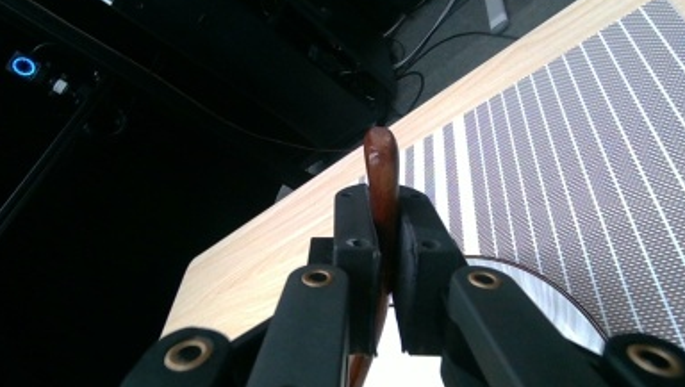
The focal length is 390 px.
Q: The surface at <204, 0> is further than the surface at <514, 332> by how much?
A: 1.27 metres
Q: What's the 3D distance the surface at <238, 72> to the surface at <514, 332>?
A: 1.55 metres
Q: The surface at <400, 100> nearer to the lens than the surface at <238, 72>?
A: no
